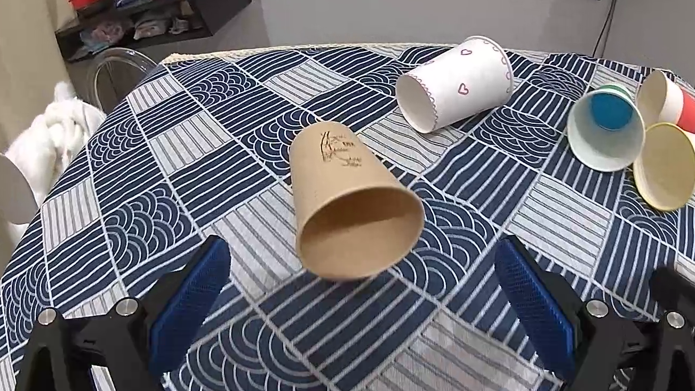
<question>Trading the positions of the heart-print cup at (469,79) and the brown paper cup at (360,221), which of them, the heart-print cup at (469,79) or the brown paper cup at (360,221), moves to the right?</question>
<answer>the brown paper cup</answer>
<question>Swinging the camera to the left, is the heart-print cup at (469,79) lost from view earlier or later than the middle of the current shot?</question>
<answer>earlier</answer>
